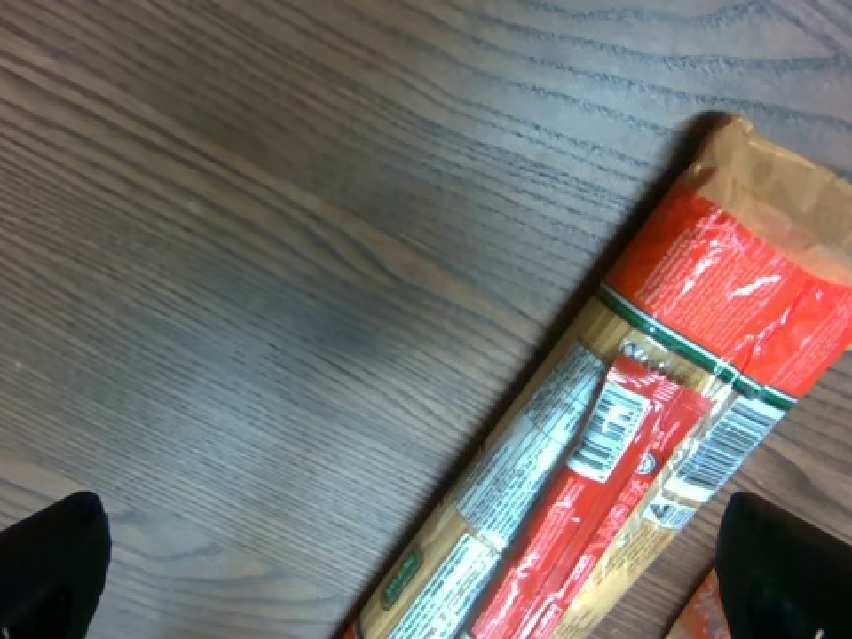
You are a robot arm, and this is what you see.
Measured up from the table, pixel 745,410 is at three centimetres.
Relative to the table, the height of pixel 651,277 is three centimetres.
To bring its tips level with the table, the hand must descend thirteen centimetres.
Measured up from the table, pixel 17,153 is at zero centimetres.
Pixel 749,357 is four centimetres above the table.
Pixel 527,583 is four centimetres above the table.
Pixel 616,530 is four centimetres above the table.
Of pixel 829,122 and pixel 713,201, pixel 829,122 is lower.
